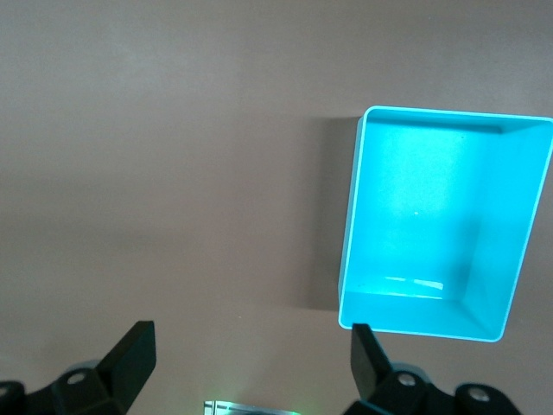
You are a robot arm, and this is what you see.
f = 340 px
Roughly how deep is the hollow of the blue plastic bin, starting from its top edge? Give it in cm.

10.3 centimeters

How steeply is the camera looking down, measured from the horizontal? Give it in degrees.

76°

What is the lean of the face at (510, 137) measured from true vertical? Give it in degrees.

0°

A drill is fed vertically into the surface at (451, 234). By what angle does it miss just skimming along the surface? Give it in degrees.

89°

